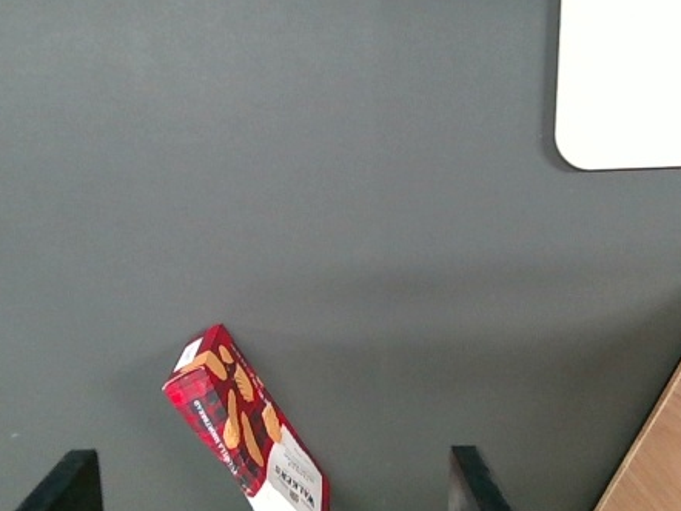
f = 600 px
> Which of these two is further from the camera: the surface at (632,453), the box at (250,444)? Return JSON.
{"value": "surface at (632,453)"}
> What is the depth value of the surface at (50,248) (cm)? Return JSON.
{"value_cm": 55.7}
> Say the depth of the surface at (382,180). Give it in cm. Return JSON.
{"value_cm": 56.6}
